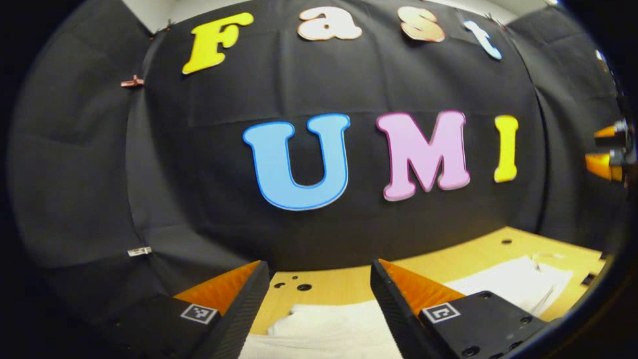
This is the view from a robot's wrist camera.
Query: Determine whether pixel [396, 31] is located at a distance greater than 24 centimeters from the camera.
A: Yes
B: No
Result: A
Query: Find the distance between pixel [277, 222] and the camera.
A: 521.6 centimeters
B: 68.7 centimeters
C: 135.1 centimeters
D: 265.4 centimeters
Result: B
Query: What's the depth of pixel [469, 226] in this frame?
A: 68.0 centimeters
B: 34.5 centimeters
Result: A
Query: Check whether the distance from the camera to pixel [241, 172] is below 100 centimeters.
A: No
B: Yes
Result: B
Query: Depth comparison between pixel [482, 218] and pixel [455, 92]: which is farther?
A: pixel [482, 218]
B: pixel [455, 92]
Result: A
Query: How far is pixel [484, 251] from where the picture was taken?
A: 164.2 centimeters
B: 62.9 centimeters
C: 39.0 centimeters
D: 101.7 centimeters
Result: B
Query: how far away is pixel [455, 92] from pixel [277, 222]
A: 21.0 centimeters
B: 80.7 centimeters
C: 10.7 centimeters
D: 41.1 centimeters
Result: B
